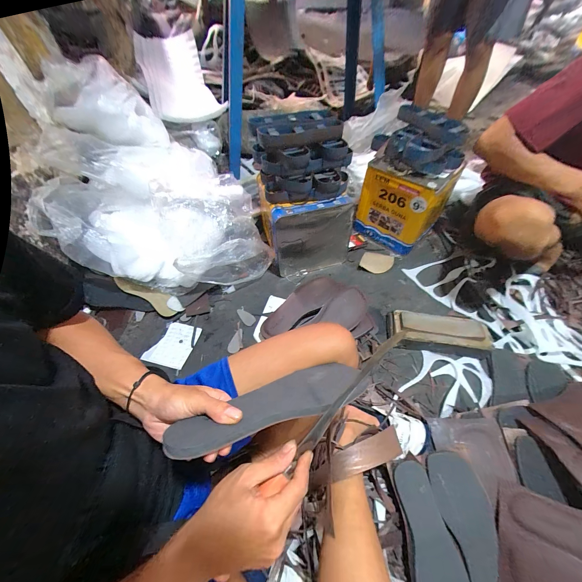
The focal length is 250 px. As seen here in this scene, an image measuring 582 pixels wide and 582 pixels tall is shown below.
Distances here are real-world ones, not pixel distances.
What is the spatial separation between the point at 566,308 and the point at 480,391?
40.5 cm

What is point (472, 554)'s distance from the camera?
41.2 centimetres

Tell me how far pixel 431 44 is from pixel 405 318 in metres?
1.055

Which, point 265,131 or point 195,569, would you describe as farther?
point 265,131

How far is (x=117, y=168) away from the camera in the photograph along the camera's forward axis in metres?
0.734

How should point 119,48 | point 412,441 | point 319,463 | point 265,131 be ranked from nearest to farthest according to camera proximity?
point 319,463, point 412,441, point 265,131, point 119,48

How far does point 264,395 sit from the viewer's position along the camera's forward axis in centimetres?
33.2

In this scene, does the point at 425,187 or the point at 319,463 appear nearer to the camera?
the point at 319,463

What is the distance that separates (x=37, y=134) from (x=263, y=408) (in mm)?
979

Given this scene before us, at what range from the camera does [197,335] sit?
0.714 meters

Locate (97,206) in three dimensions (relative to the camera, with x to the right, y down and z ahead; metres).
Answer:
(-0.568, -0.249, 0.732)

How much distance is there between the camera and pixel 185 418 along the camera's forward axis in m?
0.289

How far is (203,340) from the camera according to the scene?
27.79 inches

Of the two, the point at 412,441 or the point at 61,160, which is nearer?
the point at 412,441

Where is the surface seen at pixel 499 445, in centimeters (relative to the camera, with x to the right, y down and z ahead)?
(40.1, 29.7, 48.0)

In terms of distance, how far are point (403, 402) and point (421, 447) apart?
0.317 feet

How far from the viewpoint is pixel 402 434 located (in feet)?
1.545

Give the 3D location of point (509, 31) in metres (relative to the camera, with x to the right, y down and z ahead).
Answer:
(0.716, -0.850, 0.817)

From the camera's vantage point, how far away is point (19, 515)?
268mm

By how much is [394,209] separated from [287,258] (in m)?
0.383

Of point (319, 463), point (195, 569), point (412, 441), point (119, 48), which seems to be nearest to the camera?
point (195, 569)

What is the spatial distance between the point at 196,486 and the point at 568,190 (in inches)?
37.67

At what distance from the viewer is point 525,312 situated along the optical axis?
2.295 ft
